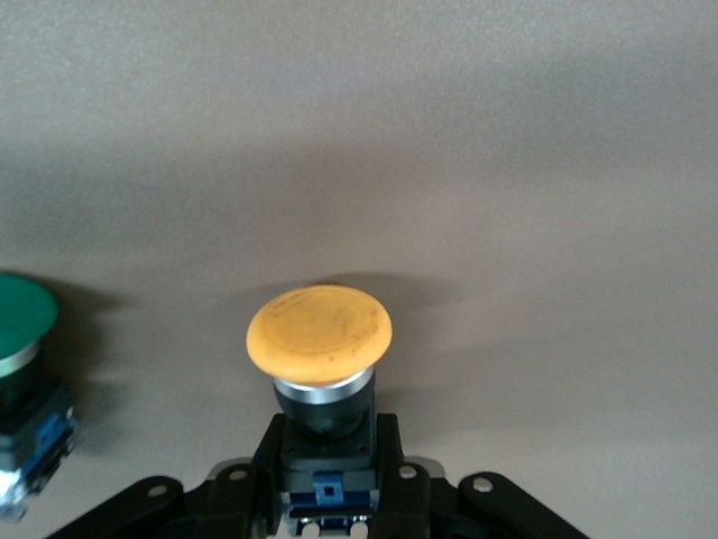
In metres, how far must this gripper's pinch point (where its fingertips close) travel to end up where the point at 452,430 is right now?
0.046

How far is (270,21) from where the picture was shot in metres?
0.111

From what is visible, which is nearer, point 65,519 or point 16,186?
point 16,186

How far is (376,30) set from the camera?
0.112 metres

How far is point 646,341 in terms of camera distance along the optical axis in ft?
0.507

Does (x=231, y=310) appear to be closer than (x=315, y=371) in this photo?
No

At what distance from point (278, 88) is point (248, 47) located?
1.2 cm

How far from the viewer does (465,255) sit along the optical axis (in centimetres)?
13.9

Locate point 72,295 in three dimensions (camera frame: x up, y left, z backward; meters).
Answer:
(-0.007, 0.096, -0.142)

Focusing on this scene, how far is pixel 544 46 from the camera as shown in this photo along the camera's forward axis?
11.5 cm

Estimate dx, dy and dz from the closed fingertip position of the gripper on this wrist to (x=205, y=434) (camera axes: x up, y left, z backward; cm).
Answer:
(0.1, 5.0, -0.3)

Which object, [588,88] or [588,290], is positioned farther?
[588,290]

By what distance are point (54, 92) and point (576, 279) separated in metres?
0.164

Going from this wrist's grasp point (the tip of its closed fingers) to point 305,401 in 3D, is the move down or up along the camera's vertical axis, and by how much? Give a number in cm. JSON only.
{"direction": "up", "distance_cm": 2.8}

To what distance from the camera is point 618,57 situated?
0.116m

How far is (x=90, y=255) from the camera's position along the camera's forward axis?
136mm

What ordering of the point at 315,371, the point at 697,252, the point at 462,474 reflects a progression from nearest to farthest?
the point at 315,371
the point at 697,252
the point at 462,474

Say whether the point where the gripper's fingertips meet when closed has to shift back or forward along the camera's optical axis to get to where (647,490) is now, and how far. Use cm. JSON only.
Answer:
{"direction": "forward", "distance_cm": 2.2}

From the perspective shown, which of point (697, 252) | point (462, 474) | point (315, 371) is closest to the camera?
point (315, 371)

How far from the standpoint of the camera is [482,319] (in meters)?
0.149

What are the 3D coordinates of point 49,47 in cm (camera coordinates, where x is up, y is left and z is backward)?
(5.9, 8.1, -11.2)

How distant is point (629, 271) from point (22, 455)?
205 millimetres

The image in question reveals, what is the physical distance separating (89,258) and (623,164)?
167 millimetres

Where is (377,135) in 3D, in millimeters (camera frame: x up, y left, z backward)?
(39, -4, -123)

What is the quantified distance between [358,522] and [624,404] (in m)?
0.110

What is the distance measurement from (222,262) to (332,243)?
36mm

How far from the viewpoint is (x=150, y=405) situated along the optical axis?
0.530 ft
